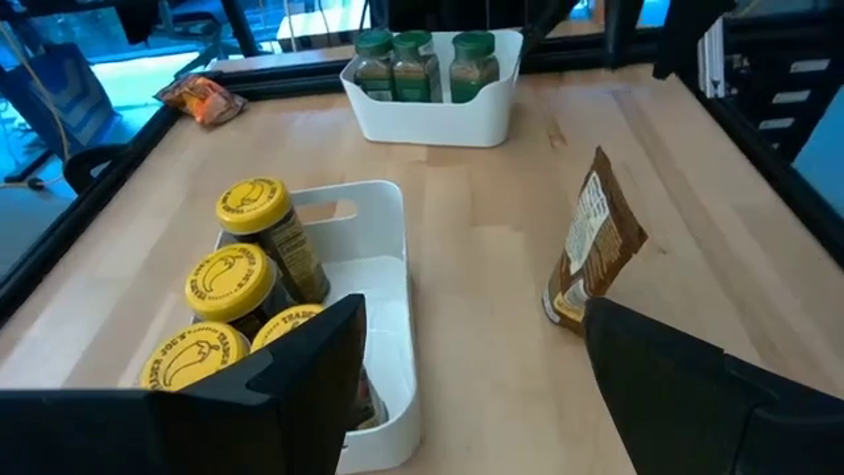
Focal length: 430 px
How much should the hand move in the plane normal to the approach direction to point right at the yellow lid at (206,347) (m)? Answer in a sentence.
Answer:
To center the yellow lid at (206,347) on the tool axis, the gripper moves 0.117 m to the left and 0.063 m down.
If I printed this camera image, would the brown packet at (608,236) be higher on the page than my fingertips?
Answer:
Yes.
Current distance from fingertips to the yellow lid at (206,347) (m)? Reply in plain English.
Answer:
Straight-line range from the fingertips to the yellow lid at (206,347): 0.155 m.
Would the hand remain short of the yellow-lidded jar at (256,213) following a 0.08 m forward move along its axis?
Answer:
yes
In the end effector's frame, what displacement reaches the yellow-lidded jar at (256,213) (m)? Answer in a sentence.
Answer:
The hand-frame displacement from the fingertips to the yellow-lidded jar at (256,213) is 0.121 m to the left, 0.022 m down and 0.170 m forward.
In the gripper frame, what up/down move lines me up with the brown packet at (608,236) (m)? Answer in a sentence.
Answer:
For the arm to point straight at the brown packet at (608,236), its up/down shift in gripper coordinates is 0.025 m down.
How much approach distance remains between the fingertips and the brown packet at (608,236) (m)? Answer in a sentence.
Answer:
Ignoring sideways offset, the brown packet at (608,236) is ahead of the fingertips along the approach axis by 0.133 m.
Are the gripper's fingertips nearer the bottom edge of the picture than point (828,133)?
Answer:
Yes.
